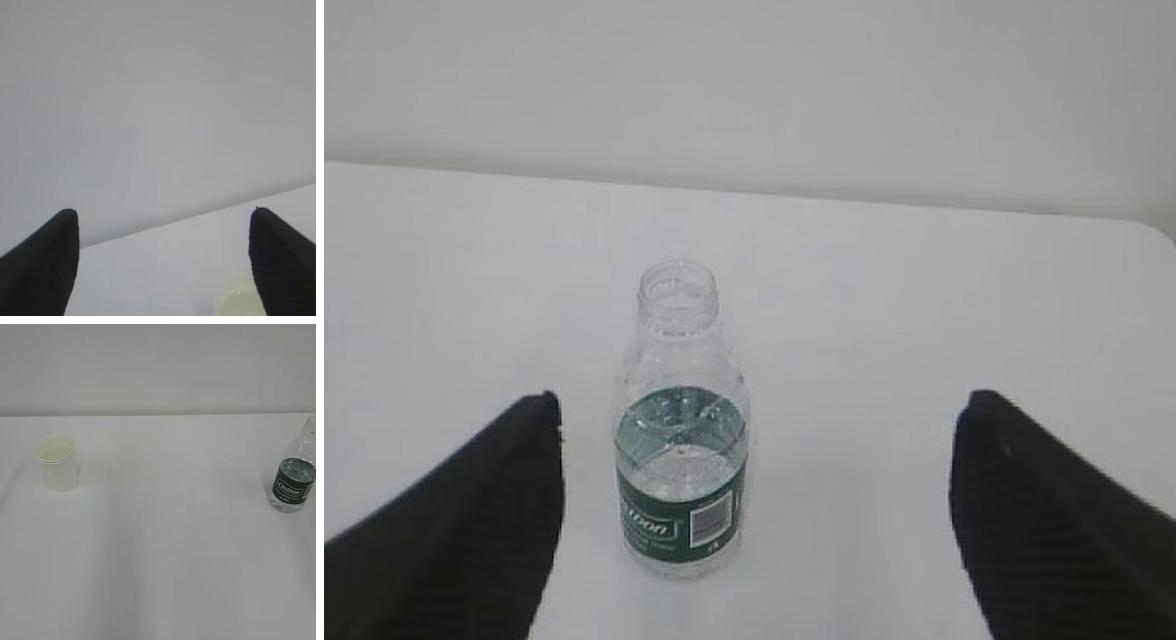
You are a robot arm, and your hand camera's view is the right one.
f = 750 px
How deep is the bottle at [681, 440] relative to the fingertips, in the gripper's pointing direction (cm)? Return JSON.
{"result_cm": 14.3}
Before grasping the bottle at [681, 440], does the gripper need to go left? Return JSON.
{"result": true}
